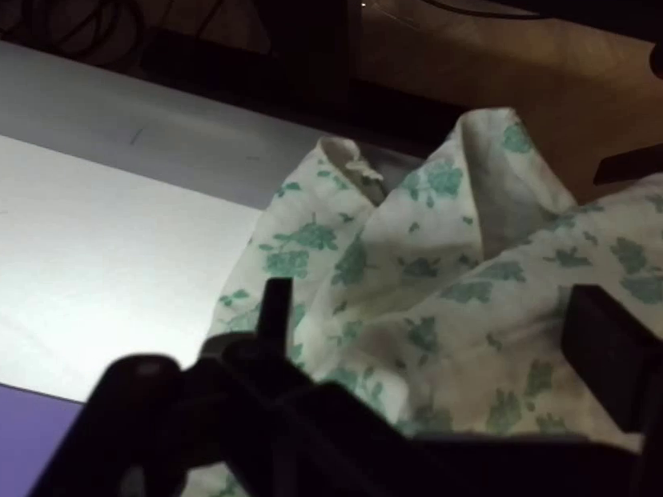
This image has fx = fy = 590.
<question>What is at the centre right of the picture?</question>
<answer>It is a crumpled white cloth with a green floral print.</answer>
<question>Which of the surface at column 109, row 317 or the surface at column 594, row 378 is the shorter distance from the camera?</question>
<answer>The surface at column 594, row 378</answer>
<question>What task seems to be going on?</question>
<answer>Handling or folding a cloth</answer>
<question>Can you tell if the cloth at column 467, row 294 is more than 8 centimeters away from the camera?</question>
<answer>Yep</answer>
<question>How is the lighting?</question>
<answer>Dim and uneven, with a dark background</answer>
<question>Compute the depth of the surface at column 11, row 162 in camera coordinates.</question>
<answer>About 21.9 centimeters</answer>
